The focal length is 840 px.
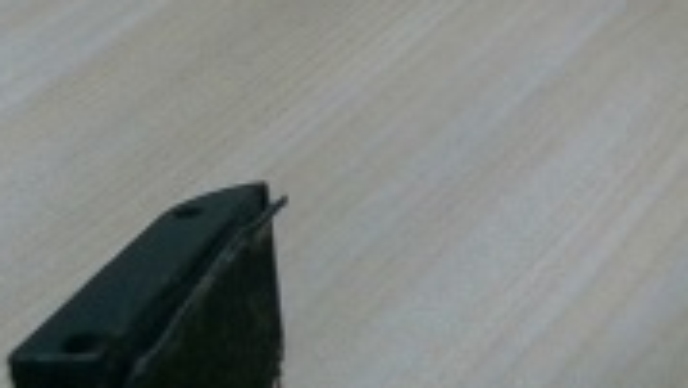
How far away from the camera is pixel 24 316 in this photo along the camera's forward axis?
6.27 inches

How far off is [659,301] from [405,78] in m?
0.072

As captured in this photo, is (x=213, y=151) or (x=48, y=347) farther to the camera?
(x=213, y=151)

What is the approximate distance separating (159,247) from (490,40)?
0.113 meters

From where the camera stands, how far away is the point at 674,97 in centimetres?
16.5

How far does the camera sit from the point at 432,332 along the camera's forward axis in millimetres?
145

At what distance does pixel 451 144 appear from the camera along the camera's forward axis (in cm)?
16.7

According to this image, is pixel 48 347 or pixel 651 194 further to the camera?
pixel 651 194

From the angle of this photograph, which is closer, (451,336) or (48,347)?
(48,347)

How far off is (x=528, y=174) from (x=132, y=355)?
104 millimetres

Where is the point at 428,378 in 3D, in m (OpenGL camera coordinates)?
(0.014, -0.031, -0.140)

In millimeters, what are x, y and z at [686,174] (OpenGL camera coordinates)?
(67, 4, -155)

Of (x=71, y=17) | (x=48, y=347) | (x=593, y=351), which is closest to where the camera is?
(x=48, y=347)

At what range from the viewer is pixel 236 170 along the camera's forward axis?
0.560 ft

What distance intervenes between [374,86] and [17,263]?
74 millimetres

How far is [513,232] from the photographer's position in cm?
15.3

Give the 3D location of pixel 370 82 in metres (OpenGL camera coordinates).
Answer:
(0.006, 0.024, -0.179)

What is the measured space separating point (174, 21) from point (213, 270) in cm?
12.4

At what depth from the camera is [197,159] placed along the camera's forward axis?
0.570 ft

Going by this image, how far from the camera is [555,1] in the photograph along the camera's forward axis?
0.186m

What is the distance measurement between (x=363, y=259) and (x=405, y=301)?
0.012 metres

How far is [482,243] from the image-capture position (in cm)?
15.3

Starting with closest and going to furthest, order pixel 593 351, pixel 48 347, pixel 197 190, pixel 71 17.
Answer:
pixel 48 347 → pixel 593 351 → pixel 197 190 → pixel 71 17
